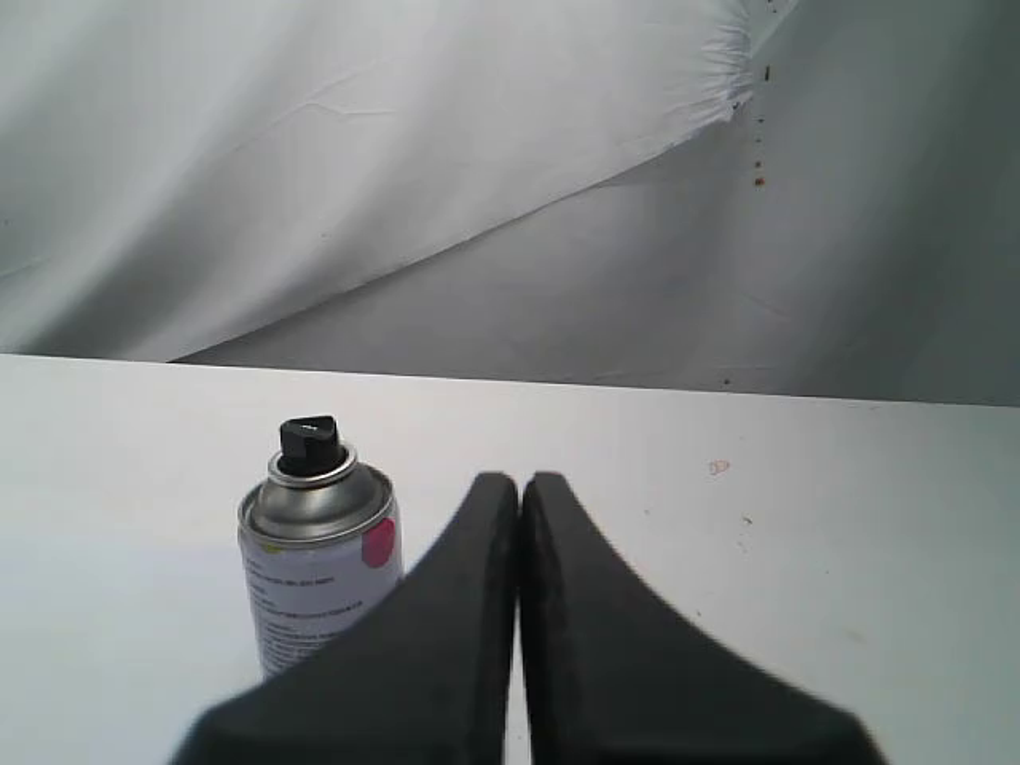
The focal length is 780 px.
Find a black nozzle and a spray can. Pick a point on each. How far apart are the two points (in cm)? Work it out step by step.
Black nozzle: pixel (309, 442), depth ≈ 29.4 cm
Spray can: pixel (321, 525), depth ≈ 28.6 cm
Gap in the image plane ≈ 3.0 cm
Depth gap = 29.4 - 28.6 = 0.8 cm
Straight-line distance = √(gap in the image plane² + depth gap²) = √(3.0² + 0.8²) = 3.1 cm
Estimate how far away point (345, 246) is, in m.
1.02
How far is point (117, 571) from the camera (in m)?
0.48
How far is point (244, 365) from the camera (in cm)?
113.0
